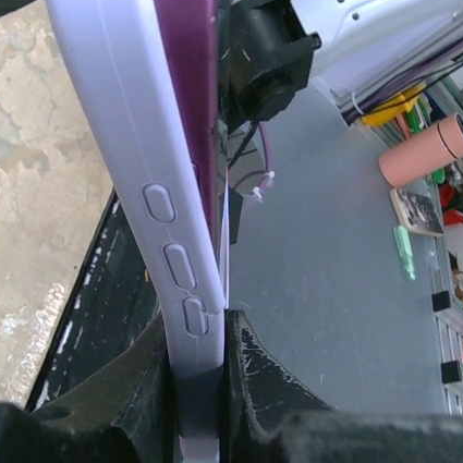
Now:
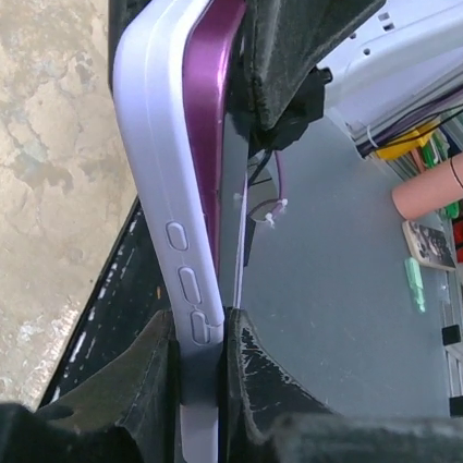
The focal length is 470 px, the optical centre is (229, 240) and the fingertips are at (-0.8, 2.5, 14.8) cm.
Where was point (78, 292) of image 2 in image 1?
[62, 280]
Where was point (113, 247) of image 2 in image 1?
[97, 231]
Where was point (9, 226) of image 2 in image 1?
out of view
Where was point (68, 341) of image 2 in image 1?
[54, 332]
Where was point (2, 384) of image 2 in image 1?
out of view
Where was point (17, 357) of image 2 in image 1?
[1, 353]
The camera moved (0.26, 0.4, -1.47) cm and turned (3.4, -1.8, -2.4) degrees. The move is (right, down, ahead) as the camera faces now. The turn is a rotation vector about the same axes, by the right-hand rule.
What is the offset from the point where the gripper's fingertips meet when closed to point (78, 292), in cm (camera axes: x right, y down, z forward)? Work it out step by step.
Same point in image 1: (62, 280)
Lens distortion: small
Corrected for the turn = (62, 280) rotated by (-3.4, 1.8, 2.4) degrees = (75, 301)
Parallax in y = 301 - 292 = 9 px, too small to triangulate
Estimated depth ≈ 34.2 cm
Right of the camera = (x - centre x) × depth / focal length = (78 - 229) × 34.2 / 470 = -11.0 cm
Down from the camera = (y - centre y) × depth / focal length = (292 - 240) × 34.2 / 470 = 3.8 cm
Offset = (right, down, depth) - fingertips = (-11.0, 3.8, 34.2) - (-0.8, 2.5, 14.8) = (-10.2, 1.3, 19.4) cm
Is that point where the fingertips would close? no
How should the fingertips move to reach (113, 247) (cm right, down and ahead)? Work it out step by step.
Same point in image 1: (97, 231)
Lens distortion: small
Corrected for the turn = (97, 231) rotated by (-3.4, 1.8, 2.4) degrees = (113, 254)
Parallax in y = 254 - 247 = 7 px, too small to triangulate
Estimated depth ≈ 37.8 cm
Right of the camera = (x - centre x) × depth / focal length = (113 - 229) × 37.8 / 470 = -9.3 cm
Down from the camera = (y - centre y) × depth / focal length = (247 - 240) × 37.8 / 470 = 0.6 cm
Offset = (right, down, depth) - fingertips = (-9.3, 0.6, 37.8) - (-0.8, 2.5, 14.8) = (-8.5, -1.9, 23.0) cm
Is that point where the fingertips would close? no
